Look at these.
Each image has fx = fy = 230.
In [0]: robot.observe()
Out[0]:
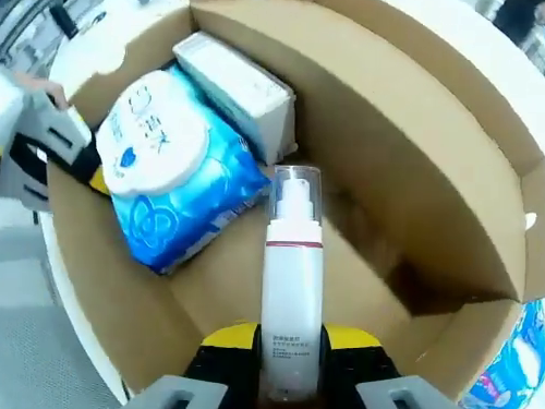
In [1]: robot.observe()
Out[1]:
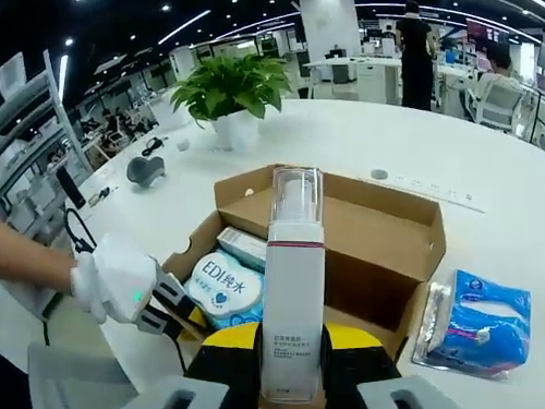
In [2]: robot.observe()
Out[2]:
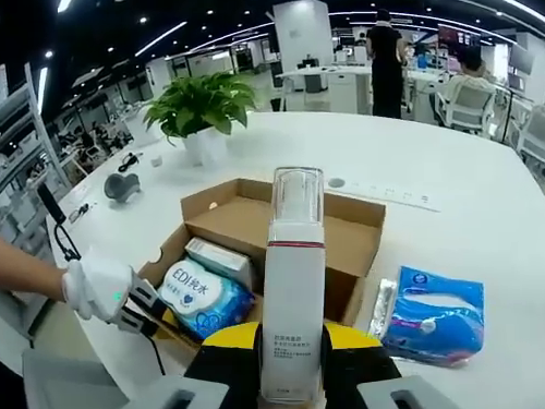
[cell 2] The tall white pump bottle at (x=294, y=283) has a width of 3 centimeters.
